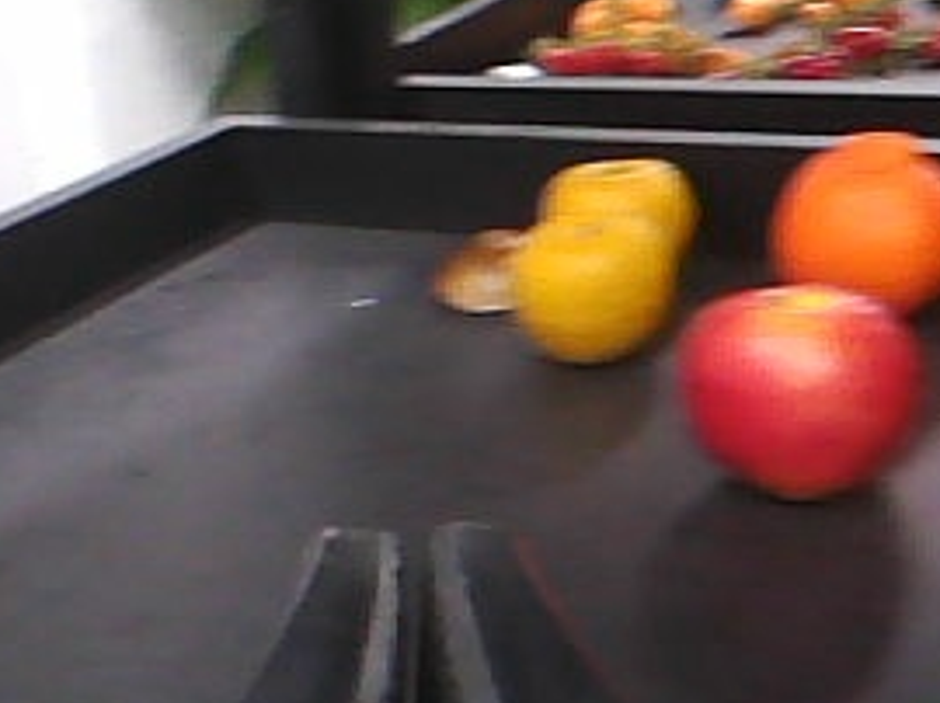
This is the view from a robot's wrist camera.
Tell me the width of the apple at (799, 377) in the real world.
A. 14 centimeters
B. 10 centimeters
B
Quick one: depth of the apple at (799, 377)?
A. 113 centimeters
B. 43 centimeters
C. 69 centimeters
C
